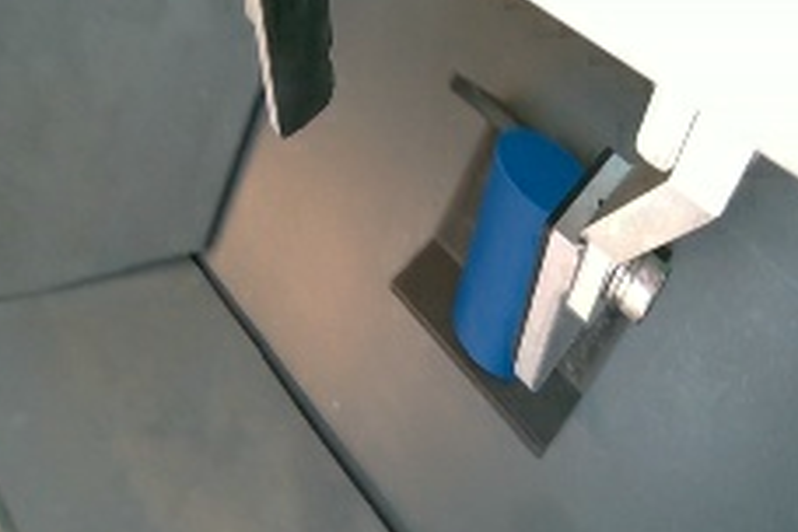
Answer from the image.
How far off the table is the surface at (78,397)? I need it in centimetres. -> The surface at (78,397) is 9.4cm above the table.
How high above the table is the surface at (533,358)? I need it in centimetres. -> The surface at (533,358) is 20.7cm above the table.
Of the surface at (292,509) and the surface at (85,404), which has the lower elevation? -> Of the surface at (292,509) and the surface at (85,404), the surface at (292,509) is lower.
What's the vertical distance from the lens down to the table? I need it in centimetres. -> The lens's height over the table is 33.5cm.
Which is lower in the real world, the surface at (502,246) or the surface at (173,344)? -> Of the surface at (502,246) and the surface at (173,344), the surface at (173,344) is lower.
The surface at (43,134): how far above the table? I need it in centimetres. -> Measured up from the table, the surface at (43,134) is at 9.8cm.
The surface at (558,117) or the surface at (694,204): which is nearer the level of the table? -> The one that's lower is the surface at (558,117).
